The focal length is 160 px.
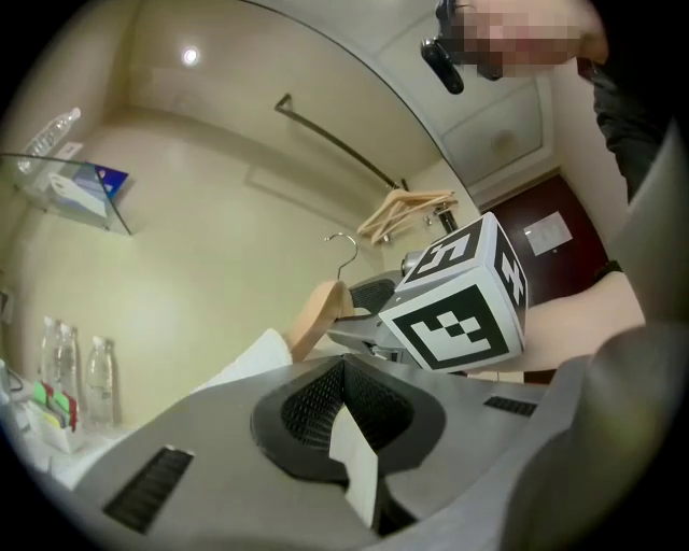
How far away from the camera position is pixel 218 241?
418mm

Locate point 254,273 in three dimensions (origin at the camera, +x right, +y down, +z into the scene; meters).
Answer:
(-0.274, 0.004, 0.467)

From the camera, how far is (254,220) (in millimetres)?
521

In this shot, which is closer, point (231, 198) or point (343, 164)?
point (231, 198)

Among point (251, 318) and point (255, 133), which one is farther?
point (255, 133)

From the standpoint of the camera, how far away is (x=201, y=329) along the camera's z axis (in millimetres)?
324

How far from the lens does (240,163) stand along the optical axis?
544 millimetres

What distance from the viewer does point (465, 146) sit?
2.425 ft

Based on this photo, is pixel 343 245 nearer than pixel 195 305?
No

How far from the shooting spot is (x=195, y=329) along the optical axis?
12.33 inches

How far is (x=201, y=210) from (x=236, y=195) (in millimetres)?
141

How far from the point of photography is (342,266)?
27.81 inches

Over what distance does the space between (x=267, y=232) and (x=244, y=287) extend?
21.4cm

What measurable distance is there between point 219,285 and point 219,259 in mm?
78

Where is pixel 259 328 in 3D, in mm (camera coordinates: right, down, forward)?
(-239, 162, 424)

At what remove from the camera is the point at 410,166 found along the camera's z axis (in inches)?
32.68

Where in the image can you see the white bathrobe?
(354, 468)

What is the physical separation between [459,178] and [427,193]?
0.341 meters
